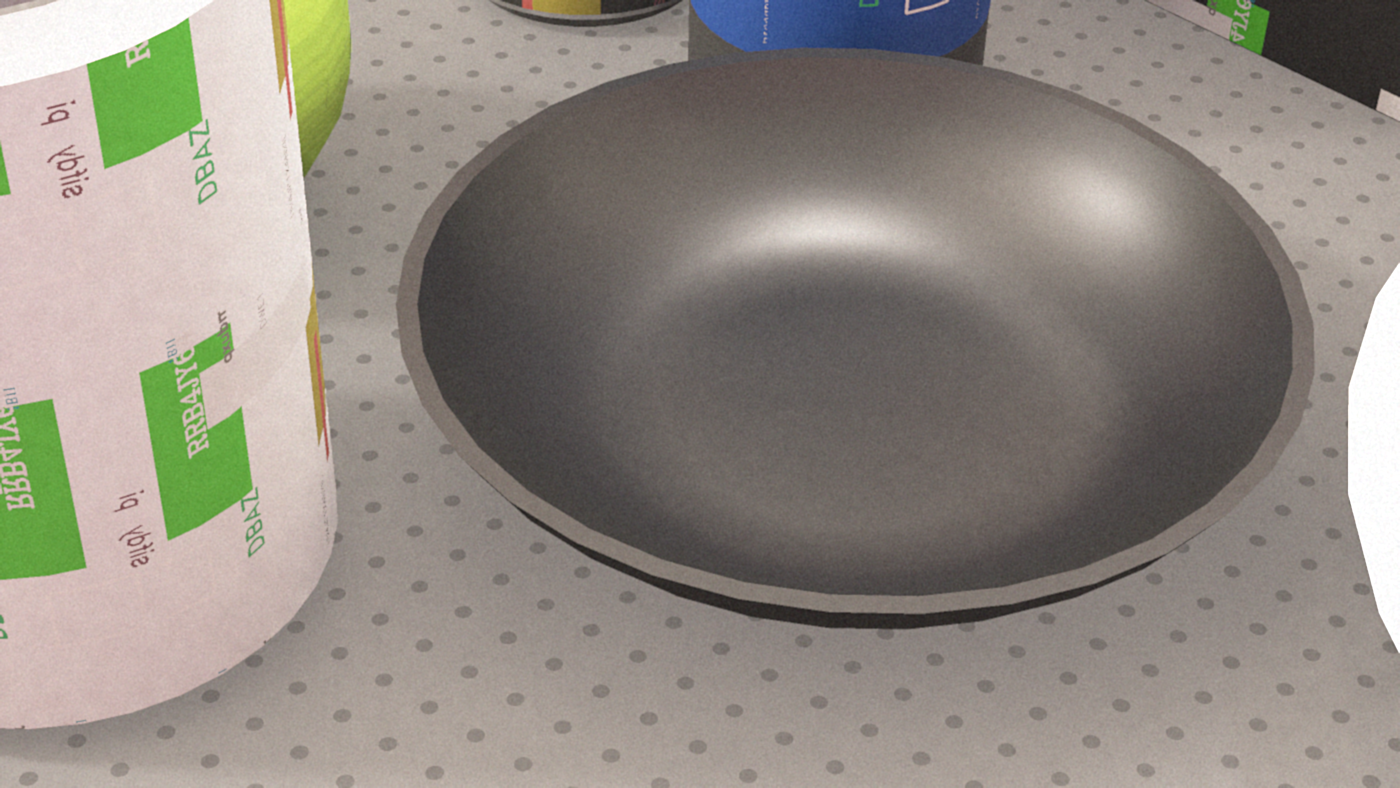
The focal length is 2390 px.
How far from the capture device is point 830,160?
390mm

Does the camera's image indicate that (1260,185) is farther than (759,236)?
Yes

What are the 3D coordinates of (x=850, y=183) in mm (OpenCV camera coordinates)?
(25, -34, 389)

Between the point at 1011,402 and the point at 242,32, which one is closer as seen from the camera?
the point at 242,32

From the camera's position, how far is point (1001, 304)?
37.6 cm

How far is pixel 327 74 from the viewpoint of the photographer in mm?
371

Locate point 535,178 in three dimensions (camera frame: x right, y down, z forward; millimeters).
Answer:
(-26, -34, 372)

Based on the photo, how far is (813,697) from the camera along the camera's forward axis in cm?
31.7

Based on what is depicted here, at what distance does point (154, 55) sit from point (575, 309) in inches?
4.82

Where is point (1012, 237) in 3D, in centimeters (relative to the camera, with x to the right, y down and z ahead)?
(5.0, -2.5, 38.2)

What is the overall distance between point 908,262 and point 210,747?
139 mm

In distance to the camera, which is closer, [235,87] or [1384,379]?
[235,87]

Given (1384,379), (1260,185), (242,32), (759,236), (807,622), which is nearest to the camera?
(242,32)

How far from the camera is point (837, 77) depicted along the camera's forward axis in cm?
39.0

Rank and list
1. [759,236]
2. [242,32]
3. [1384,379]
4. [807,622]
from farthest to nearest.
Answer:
[759,236]
[1384,379]
[807,622]
[242,32]

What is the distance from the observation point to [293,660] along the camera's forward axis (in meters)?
0.320

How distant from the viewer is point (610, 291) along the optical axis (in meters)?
0.372

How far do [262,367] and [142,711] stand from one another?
2.11 inches

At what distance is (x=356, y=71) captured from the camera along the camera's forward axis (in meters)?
0.432

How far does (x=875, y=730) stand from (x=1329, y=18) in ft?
0.597

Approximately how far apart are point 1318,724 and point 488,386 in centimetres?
12.4

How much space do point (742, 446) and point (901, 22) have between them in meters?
0.093

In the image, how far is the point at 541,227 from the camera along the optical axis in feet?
1.214
